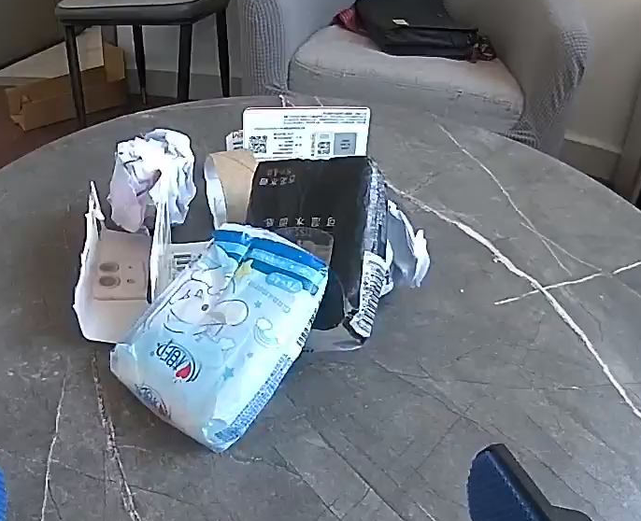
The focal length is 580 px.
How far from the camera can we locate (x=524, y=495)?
0.090 meters

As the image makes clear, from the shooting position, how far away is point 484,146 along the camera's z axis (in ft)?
1.409

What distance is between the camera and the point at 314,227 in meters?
0.218

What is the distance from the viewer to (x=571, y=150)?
1.662 meters

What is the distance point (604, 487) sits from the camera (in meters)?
0.186

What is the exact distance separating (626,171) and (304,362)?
1607 millimetres

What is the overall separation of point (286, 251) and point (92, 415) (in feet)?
0.306

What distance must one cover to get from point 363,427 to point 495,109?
1000mm

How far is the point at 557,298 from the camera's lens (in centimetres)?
27.9

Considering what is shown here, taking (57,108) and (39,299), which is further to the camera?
(57,108)

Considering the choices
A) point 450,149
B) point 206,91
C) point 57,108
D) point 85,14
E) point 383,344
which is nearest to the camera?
point 383,344

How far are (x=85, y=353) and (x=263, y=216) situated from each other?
0.303ft

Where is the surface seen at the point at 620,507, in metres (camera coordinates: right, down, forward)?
(0.115, 0.088, 0.179)

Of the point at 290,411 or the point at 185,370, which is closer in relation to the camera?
the point at 185,370

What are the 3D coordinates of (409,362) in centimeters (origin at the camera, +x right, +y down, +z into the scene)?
(3.7, 4.2, 23.3)

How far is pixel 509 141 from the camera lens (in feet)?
1.458

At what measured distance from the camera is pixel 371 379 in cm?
22.3

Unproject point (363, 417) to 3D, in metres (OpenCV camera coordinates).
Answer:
(0.017, 0.058, 0.207)

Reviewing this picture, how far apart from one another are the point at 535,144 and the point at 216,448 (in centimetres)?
106.7

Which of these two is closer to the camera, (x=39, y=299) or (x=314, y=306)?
(x=314, y=306)

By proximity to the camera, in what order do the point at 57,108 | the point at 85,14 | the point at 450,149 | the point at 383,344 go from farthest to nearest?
1. the point at 57,108
2. the point at 85,14
3. the point at 450,149
4. the point at 383,344

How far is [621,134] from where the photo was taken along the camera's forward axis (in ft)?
5.261

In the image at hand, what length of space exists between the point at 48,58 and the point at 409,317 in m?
2.612
